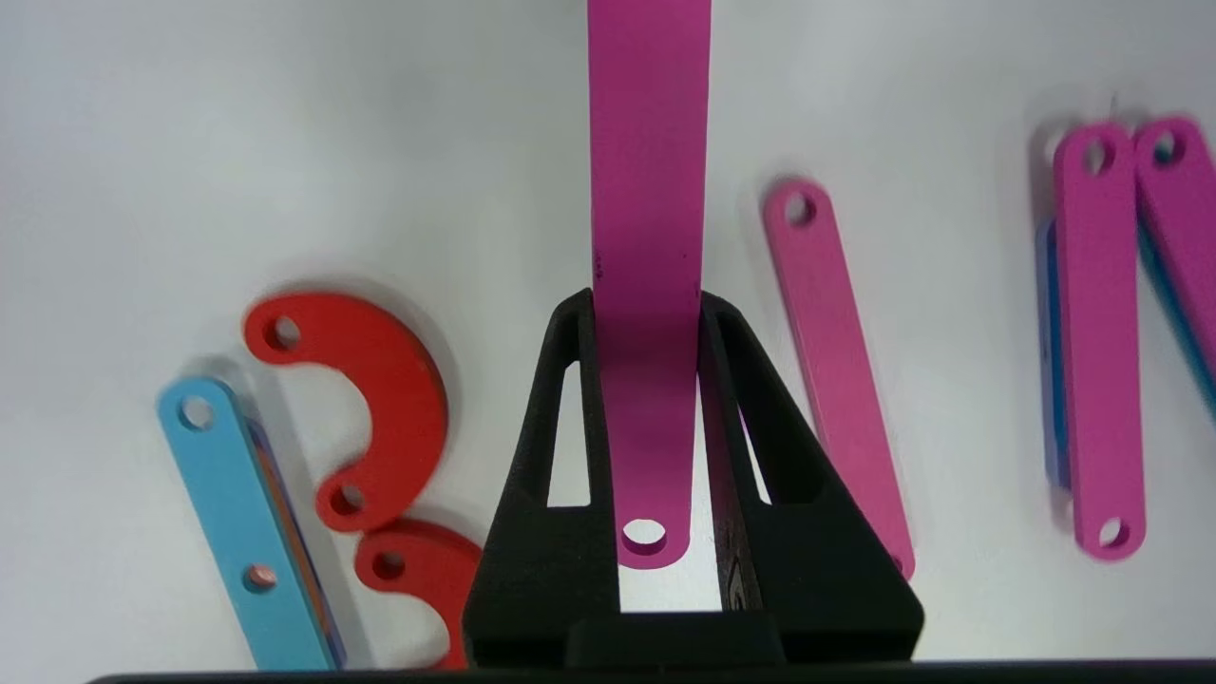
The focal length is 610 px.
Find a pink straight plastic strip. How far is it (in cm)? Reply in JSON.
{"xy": [648, 34], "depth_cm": 9.9}
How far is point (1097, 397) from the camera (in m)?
0.176
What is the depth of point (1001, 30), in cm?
16.8
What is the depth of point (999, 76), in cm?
17.1
